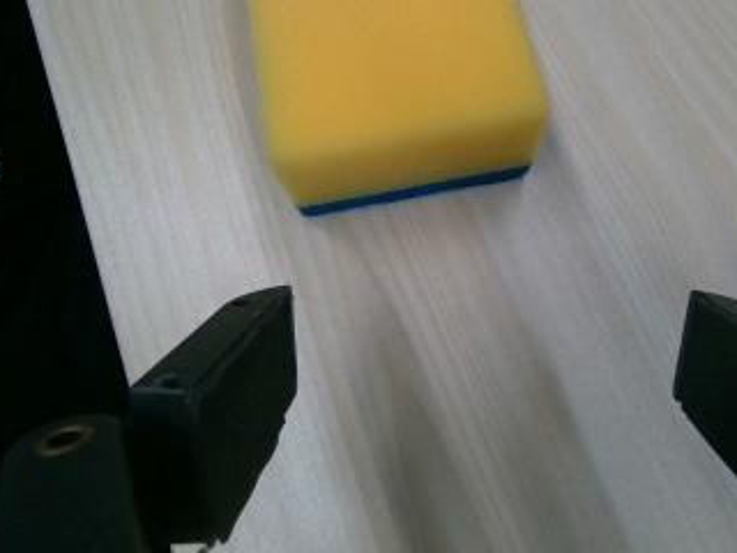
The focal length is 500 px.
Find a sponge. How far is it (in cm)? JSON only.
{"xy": [394, 93], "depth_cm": 12.1}
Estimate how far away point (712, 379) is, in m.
0.083
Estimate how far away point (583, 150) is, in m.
0.155
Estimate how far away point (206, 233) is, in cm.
14.8
